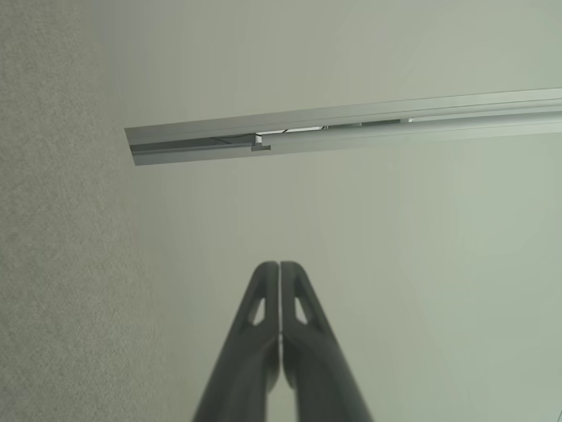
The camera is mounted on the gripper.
the surface at (160, 330) or the surface at (29, 92) farther away = surface at (160, 330)
the surface at (235, 281) ↔ the surface at (129, 88) distance (inches) = 16
range delta the surface at (235, 281) minus the surface at (214, 57) (inches) = 7
distance from camera to the surface at (129, 88) (inches) = 26
dist the surface at (214, 57) to the surface at (84, 379) (inches) = 21
sensor-to-surface at (84, 379) distance (inches) = 9
